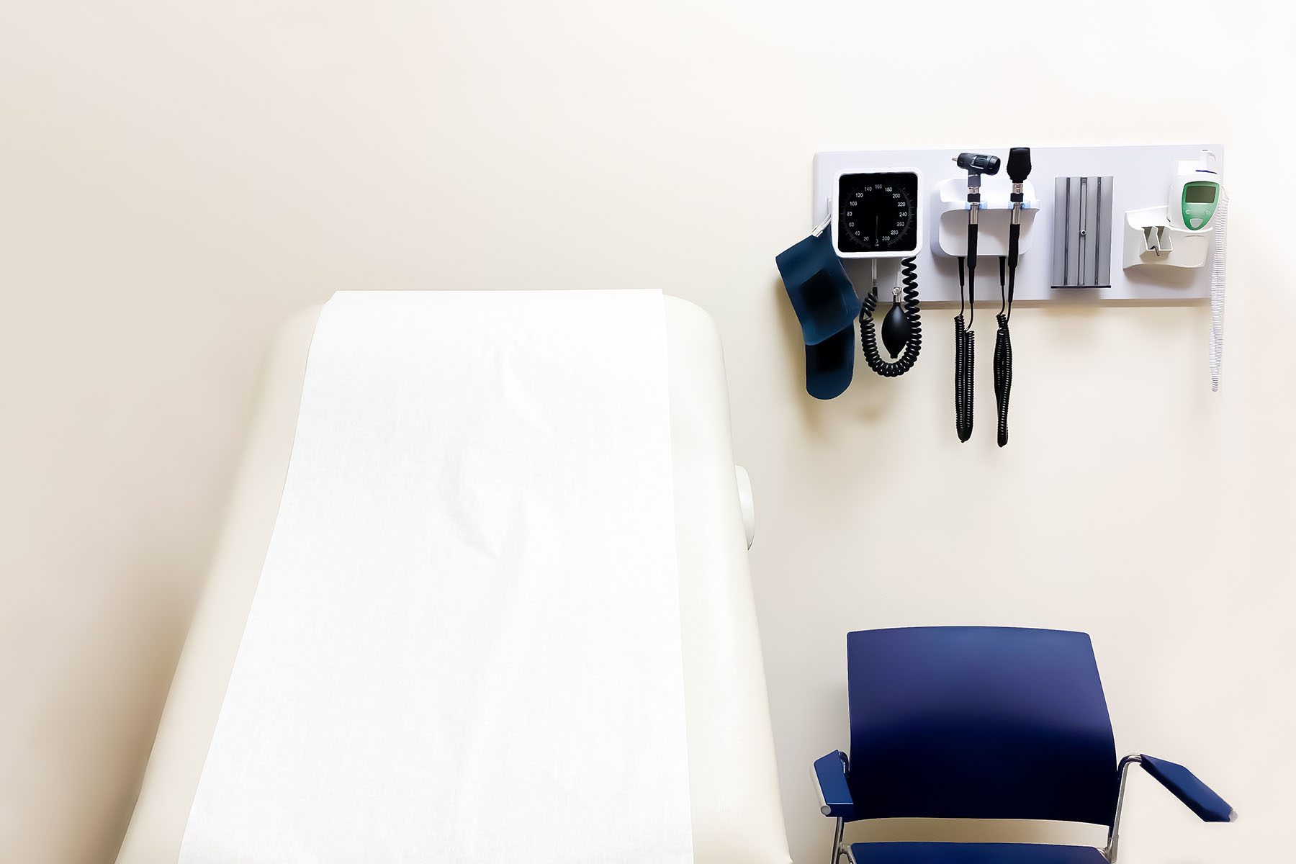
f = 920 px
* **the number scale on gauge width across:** 15cm
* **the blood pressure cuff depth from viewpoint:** 172cm
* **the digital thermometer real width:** 9cm
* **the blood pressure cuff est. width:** 12cm
